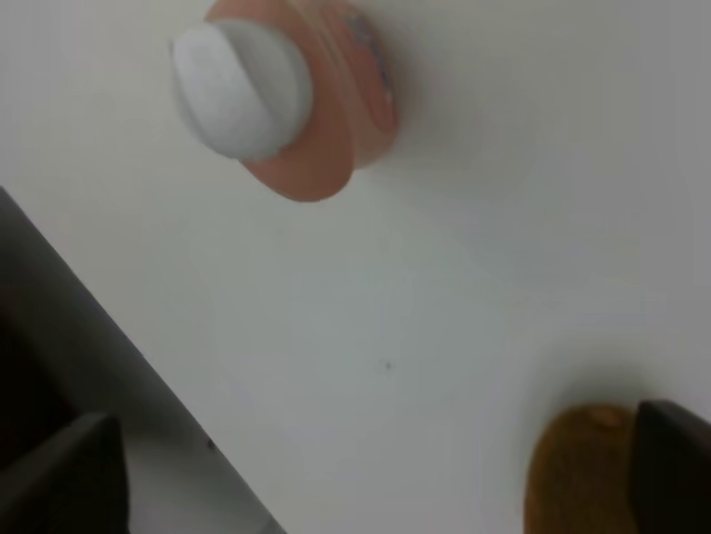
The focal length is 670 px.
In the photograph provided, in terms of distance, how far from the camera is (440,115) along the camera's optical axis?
0.24 m

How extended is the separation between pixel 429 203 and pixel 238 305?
91mm

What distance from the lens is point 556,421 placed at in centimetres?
25.4

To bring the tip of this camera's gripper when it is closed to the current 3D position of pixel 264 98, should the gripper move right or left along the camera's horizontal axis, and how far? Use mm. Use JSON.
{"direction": "left", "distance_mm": 24}

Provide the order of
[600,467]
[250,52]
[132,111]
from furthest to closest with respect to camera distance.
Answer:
1. [132,111]
2. [600,467]
3. [250,52]

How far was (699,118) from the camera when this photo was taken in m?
0.23

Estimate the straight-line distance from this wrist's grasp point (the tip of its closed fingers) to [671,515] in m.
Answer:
0.05

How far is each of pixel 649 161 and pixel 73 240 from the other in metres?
0.23

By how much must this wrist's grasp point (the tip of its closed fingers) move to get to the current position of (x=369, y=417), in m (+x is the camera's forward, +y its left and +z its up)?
(0.166, -0.002, -0.032)

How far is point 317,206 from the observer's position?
0.26 meters

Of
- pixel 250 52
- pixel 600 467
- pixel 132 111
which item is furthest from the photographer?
pixel 132 111

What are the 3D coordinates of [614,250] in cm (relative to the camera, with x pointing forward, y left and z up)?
(24.4, -9.5, 0.7)

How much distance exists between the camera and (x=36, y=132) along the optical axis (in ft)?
0.89

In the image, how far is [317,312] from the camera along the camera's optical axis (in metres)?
0.28

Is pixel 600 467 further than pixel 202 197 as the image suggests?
No

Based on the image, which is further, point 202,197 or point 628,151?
point 202,197

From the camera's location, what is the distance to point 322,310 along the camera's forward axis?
0.901ft

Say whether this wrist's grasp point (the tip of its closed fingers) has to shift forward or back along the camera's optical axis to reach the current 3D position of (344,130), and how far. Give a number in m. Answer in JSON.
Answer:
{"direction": "forward", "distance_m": 0.051}

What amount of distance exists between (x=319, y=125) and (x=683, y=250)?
0.15 m

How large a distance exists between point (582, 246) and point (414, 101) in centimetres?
8.1

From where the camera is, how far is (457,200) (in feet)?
0.82

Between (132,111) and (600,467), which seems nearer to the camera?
(600,467)

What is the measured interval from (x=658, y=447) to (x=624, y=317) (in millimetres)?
153

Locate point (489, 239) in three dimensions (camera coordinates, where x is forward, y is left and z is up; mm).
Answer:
(253, -52, 12)

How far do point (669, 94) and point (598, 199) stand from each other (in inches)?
1.60

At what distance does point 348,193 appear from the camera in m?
0.26

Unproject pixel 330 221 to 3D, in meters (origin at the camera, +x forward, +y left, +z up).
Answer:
(0.263, 0.009, 0.019)
